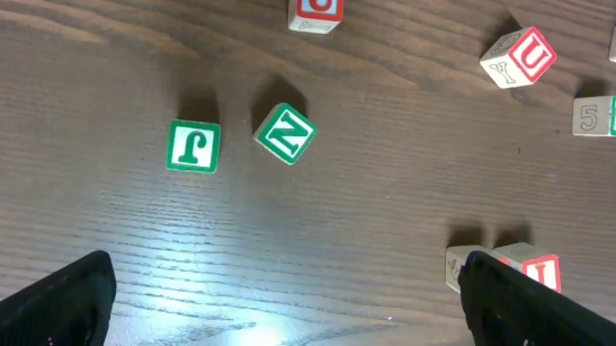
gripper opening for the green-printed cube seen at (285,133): 0.031 m.
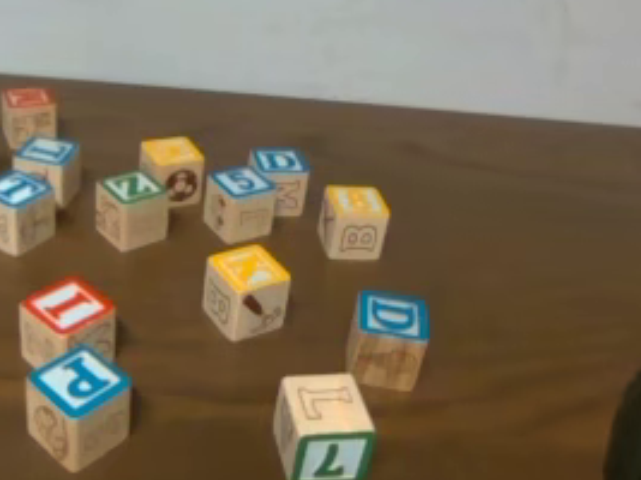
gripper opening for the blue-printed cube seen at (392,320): 0.034 m.
